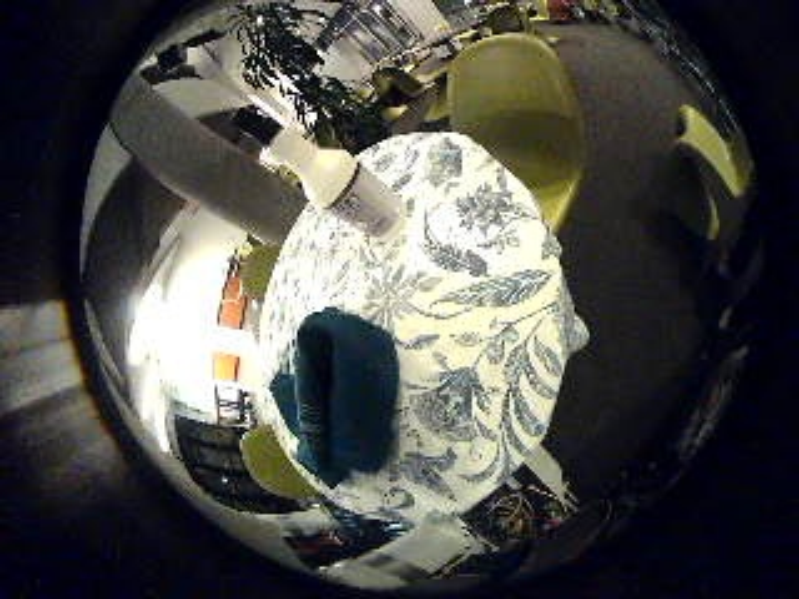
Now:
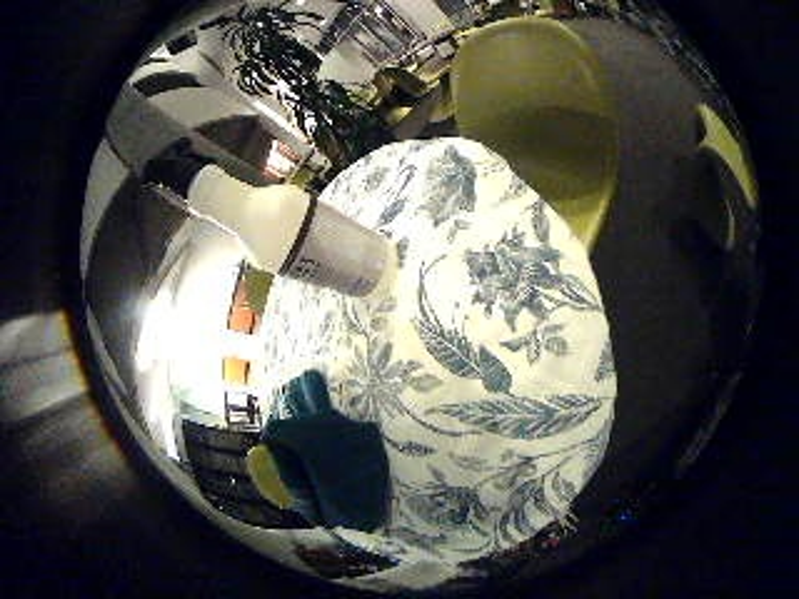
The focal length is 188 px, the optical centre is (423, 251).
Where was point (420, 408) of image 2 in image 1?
[426, 303]
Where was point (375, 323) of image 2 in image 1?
[390, 255]
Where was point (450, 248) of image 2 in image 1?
[445, 198]
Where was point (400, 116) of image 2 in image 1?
[396, 114]
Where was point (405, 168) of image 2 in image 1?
[411, 152]
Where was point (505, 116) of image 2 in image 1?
[491, 117]
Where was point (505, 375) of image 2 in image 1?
[483, 264]
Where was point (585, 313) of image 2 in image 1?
[529, 221]
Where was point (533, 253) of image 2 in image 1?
[497, 194]
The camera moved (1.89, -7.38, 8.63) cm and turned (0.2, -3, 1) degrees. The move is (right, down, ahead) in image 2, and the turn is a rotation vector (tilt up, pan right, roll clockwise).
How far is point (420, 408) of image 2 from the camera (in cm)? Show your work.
Same point in image 1: (426, 303)
Lens distortion: too large to triangulate
Depth ≈ 13.3 cm
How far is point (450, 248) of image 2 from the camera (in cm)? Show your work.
Same point in image 1: (445, 198)
Lens distortion: small
Without the rotation = (445, 198) rotated by (-0.2, 3, -1) degrees = (454, 198)
Parallax in y = 198 - 248 = -50 px
Pixels from centre = 198 - 251 = -53 px
Depth = (focal length * move down - pixels from centre * move ahead) / parallax = (188 * (-7.38) - (-53) * 8.63) / (-50) = (-1387.44 - (-457.39)) / (-50) = -930.05 / (-50) = 18.6 cm
